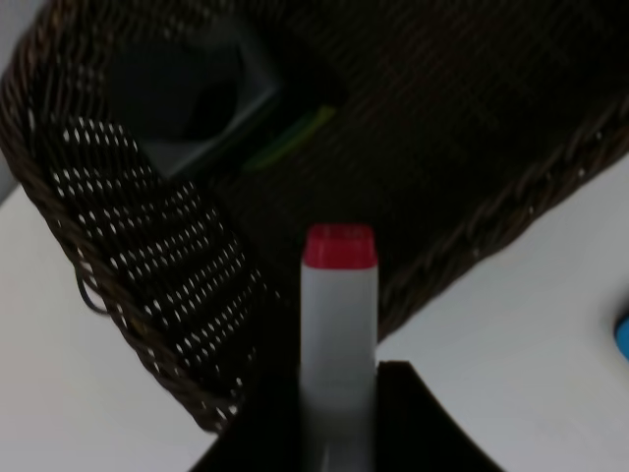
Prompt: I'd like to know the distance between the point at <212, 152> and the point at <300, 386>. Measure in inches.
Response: 5.2 inches

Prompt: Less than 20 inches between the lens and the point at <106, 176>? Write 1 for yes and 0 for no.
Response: 1

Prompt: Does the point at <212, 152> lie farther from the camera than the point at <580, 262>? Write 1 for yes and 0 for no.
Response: 0

